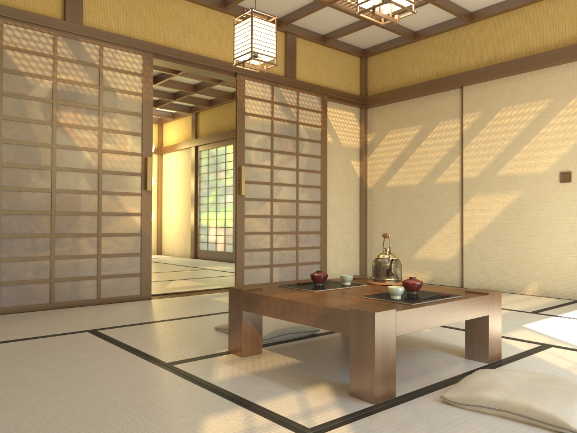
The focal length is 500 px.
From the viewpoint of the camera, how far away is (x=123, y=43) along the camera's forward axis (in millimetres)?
4390

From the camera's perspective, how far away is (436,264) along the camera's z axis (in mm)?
5810

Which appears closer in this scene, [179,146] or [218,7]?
[218,7]

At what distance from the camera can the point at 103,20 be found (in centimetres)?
441

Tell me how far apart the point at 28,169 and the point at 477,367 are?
3.49m

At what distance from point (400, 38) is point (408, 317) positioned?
4.91 m

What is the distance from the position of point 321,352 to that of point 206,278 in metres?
3.81

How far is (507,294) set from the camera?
4.97m

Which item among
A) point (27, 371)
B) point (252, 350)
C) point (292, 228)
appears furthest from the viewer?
point (292, 228)

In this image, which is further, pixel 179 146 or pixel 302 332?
pixel 179 146

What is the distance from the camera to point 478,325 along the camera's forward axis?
2.51 metres

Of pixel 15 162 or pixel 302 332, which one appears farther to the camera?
pixel 15 162

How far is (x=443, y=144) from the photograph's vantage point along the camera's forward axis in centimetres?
577

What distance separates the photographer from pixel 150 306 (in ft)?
13.6

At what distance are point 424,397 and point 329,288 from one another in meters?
0.81

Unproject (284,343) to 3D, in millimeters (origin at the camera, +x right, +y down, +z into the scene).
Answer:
(-21, 730, 2882)

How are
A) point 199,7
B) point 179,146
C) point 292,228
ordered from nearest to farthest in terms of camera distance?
point 199,7 → point 292,228 → point 179,146

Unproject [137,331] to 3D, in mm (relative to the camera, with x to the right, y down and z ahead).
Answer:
(-955, 730, 3166)

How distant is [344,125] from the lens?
6.41 m

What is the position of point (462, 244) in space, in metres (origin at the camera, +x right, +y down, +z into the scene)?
(1.93, 0.31, 5.54)

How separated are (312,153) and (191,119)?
4838mm

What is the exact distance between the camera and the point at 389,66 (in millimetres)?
6333

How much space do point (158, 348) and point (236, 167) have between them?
9.00 ft
